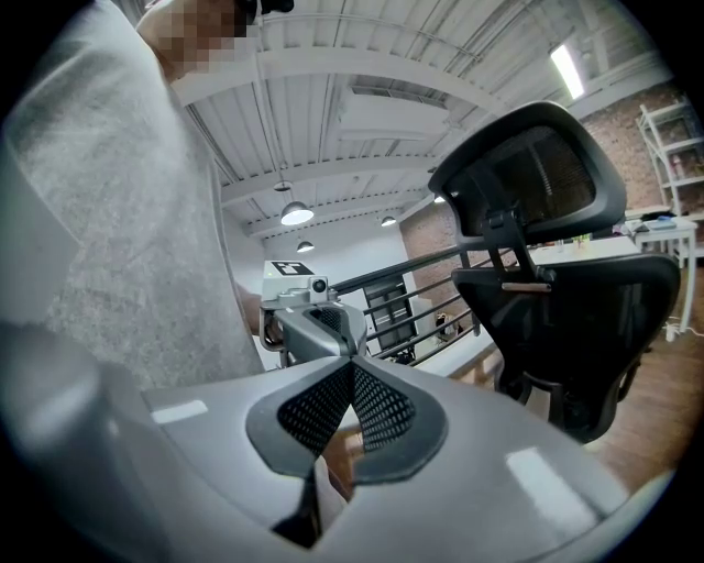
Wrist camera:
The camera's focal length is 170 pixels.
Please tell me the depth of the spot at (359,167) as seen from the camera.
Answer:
~2.67 m
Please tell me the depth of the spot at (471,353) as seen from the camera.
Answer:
~1.18 m
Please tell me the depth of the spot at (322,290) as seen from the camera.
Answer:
~0.21 m
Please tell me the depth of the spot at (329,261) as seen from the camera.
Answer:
~6.00 m
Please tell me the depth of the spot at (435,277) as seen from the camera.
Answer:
~5.76 m
